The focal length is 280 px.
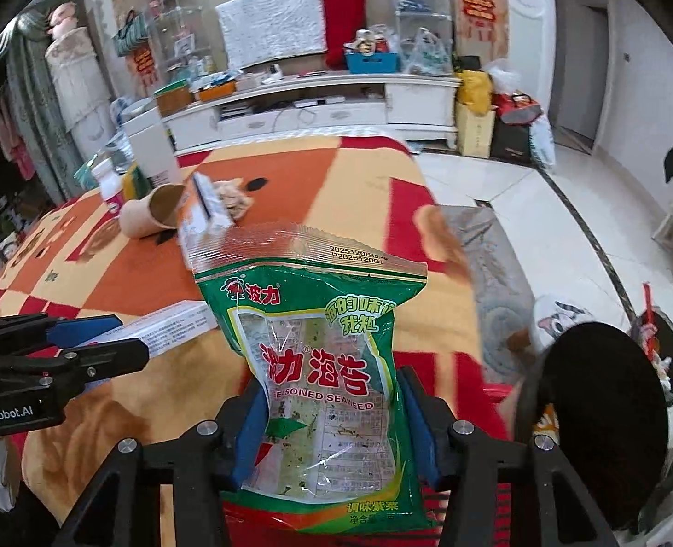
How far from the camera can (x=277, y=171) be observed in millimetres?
373

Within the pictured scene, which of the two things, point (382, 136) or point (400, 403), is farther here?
point (382, 136)

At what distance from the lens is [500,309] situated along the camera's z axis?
745mm

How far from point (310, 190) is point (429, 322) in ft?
0.685

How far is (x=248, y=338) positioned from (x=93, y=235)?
18.66 inches

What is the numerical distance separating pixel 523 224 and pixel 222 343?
4.094 feet

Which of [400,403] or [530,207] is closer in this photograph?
[400,403]

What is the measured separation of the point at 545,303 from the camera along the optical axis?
0.560 m

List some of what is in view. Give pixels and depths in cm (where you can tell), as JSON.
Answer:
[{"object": "green seaweed packet", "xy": [324, 370], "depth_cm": 10.2}, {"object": "dark round bin", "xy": [605, 416]}]

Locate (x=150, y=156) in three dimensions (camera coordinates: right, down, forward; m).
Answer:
(-0.283, -0.189, 0.342)

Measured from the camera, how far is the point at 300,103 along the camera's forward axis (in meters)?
1.519

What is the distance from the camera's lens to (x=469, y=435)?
0.066 metres

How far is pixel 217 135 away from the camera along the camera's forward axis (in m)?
1.632

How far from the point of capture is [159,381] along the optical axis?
0.169m

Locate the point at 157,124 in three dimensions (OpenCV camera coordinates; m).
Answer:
(-0.266, -0.235, 0.324)

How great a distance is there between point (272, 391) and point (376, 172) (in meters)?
0.305

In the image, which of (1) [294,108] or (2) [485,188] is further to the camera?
(1) [294,108]

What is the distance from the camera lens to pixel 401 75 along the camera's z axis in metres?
1.259
